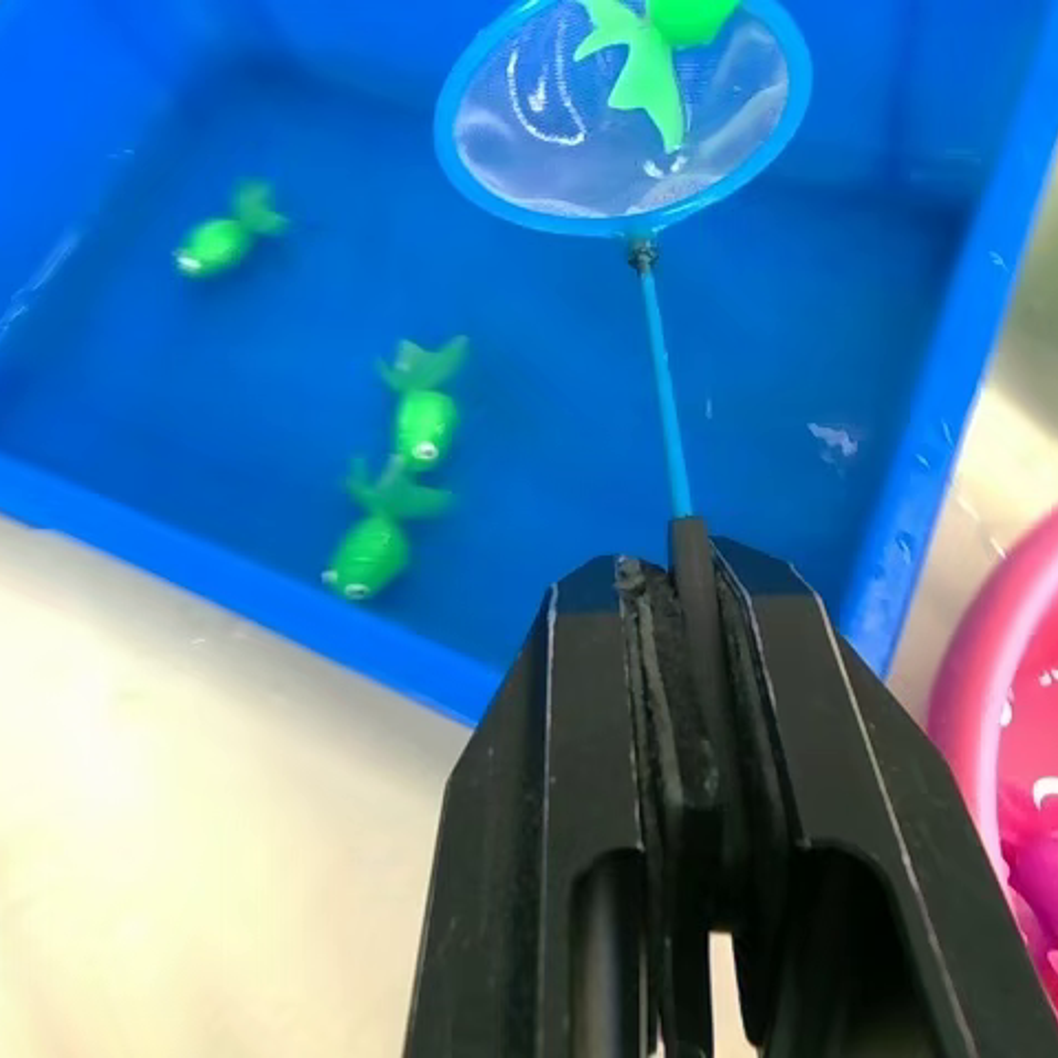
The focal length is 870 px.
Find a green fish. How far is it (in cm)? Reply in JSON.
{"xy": [219, 243], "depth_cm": 25.7}
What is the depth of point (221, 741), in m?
0.224
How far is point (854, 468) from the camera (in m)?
0.211
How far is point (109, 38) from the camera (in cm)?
25.7
